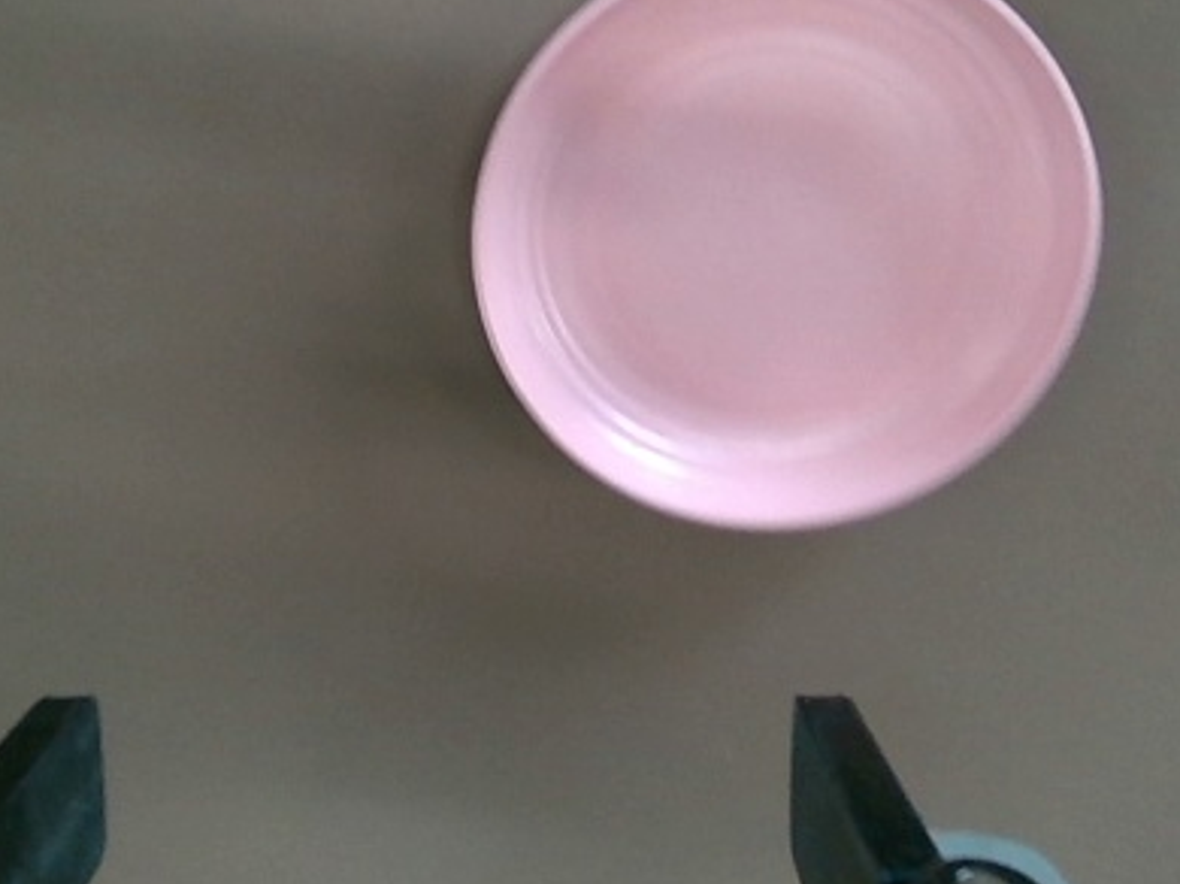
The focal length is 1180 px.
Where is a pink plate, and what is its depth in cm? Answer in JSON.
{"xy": [788, 207], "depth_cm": 39.2}
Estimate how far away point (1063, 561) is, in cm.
43.1
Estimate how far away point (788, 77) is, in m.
0.377
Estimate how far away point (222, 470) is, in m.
0.434
